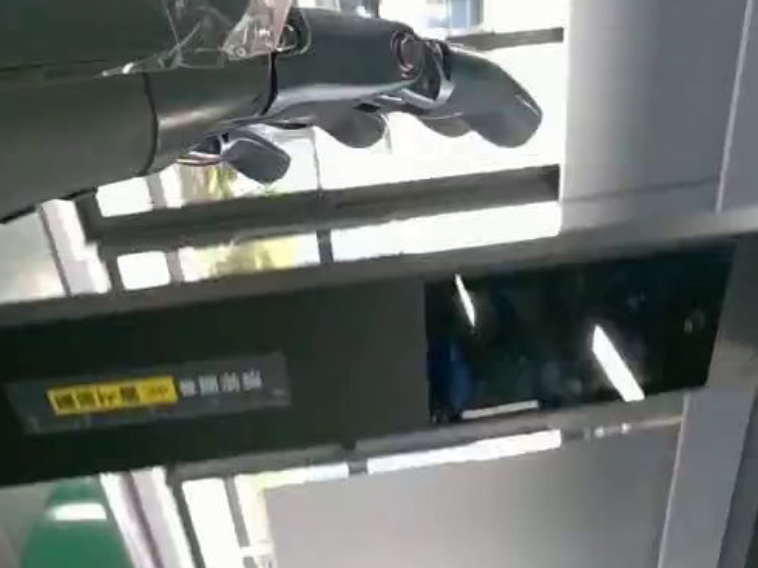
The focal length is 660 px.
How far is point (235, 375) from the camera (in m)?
0.502
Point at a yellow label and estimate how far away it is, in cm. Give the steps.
Position in the image: (131, 394)
Edges: (52, 402), (174, 389)
Apparent span = √((174 − 52)² + (402 − 389)²) = 123 px
Physical span ≈ 9.5 cm
Distance from the camera = focal length × physical span / apparent span = 660 × 9.5 / 123 = 51.0 cm
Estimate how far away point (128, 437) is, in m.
0.522
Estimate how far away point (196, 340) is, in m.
0.485
